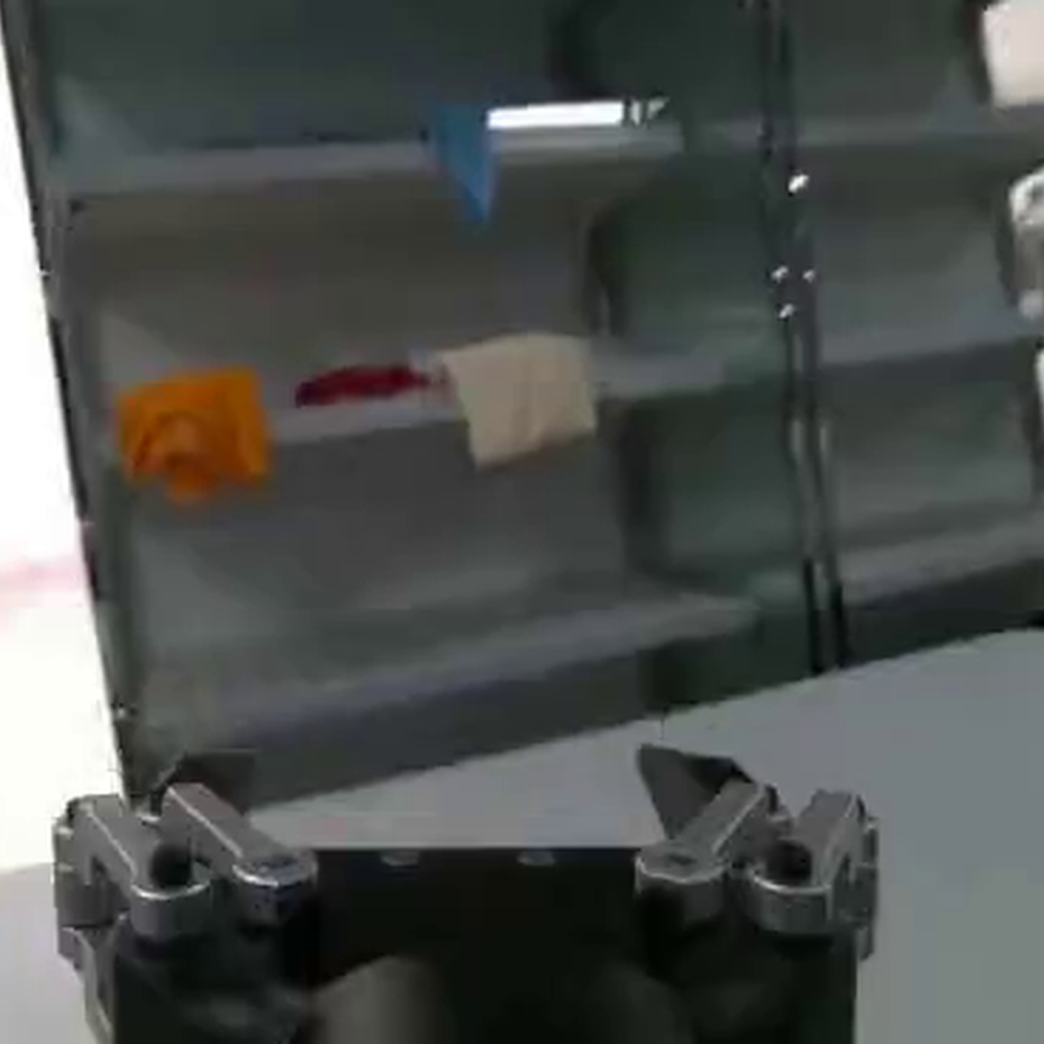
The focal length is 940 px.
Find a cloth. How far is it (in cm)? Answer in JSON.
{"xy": [194, 418], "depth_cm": 115.2}
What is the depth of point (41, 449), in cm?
166.6
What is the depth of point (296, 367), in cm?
159.2
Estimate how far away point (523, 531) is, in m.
1.678
